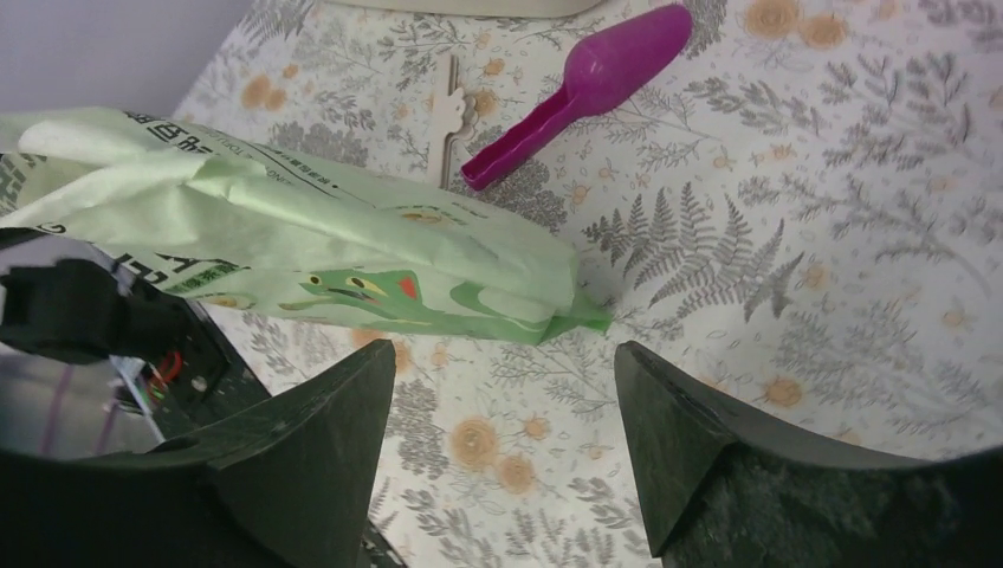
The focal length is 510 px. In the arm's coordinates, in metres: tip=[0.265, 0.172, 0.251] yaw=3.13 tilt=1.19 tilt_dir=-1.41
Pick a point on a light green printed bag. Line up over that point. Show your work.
Light green printed bag: pixel (214, 186)
Spot straight below the gripper: (639, 403)
Error right in the image: about -0.074 m
Error up in the image: about 0.048 m
Image right, in the arm's axes = (cos(yaw), sin(yaw)) = (cos(3.13), sin(3.13)) = (-1.000, 0.012)
Image up, in the arm's axes = (-sin(yaw), cos(yaw)) = (-0.012, -1.000)
Move = error right * image right + error up * image up = -0.074 * (-1.000, 0.012) + 0.048 * (-0.012, -1.000) = (0.073, -0.049) m
New position = tip + move = (0.265, 0.172) + (0.073, -0.049) = (0.338, 0.123) m
Distance to move = sqrt(0.073^2 + (-0.049)^2) = 0.088 m
Already lined up (within 0.02 m)? 0.088 >= 0.02, so no
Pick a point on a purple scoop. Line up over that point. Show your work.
Purple scoop: pixel (625, 53)
Spot straight below the gripper: (639, 403)
Error right in the image: about 0.015 m (measured in the arm's xy plane; from this camera angle, the point appears left of the landing spot)
Error up in the image: about 0.267 m
Image right, in the arm's axes = (cos(yaw), sin(yaw)) = (cos(3.13), sin(3.13)) = (-1.000, 0.012)
Image up, in the arm's axes = (-sin(yaw), cos(yaw)) = (-0.012, -1.000)
Move = error right * image right + error up * image up = 0.015 * (-1.000, 0.012) + 0.267 * (-0.012, -1.000) = (-0.018, -0.267) m
New position = tip + move = (0.265, 0.172) + (-0.018, -0.267) = (0.247, -0.095) m
Distance to move = sqrt((-0.018)^2 + (-0.267)^2) = 0.268 m
Already lined up (within 0.02 m)? 0.268 >= 0.02, so no
